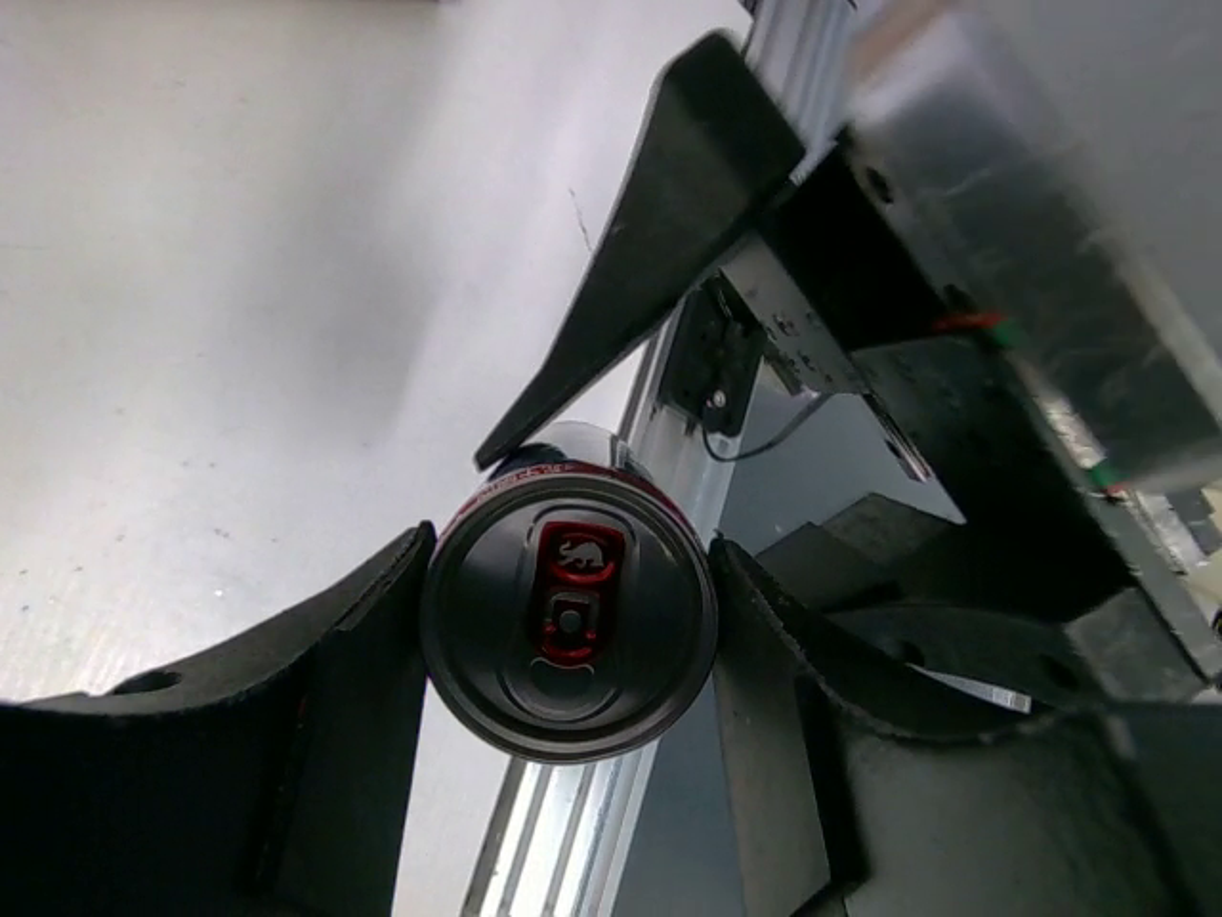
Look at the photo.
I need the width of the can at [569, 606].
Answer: 5.1 centimetres
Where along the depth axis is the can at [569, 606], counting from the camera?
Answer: 12.7 centimetres
